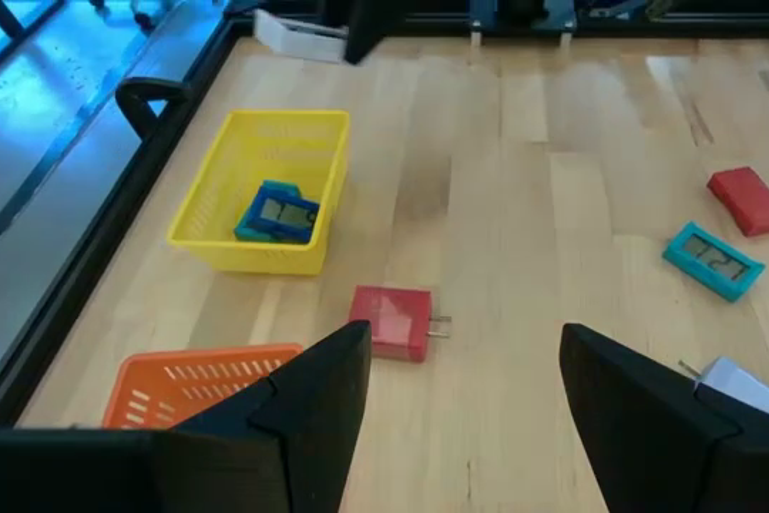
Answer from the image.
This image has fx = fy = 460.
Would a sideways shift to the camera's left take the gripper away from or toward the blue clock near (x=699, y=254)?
Away from
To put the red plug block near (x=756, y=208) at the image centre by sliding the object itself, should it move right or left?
Left
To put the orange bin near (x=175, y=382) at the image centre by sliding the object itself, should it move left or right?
Right
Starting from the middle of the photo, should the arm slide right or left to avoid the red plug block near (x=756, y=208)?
Left
